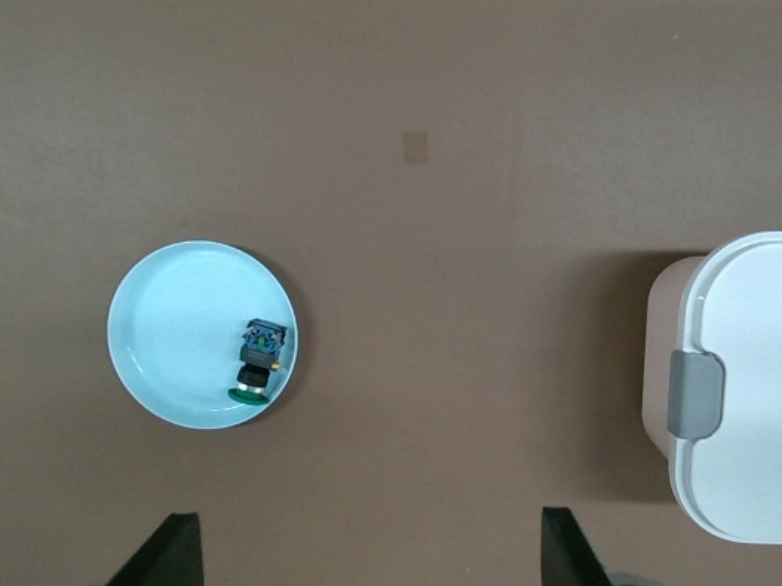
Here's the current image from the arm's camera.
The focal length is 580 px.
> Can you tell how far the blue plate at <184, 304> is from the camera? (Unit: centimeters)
56.5 cm
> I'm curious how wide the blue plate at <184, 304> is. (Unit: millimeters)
183 mm
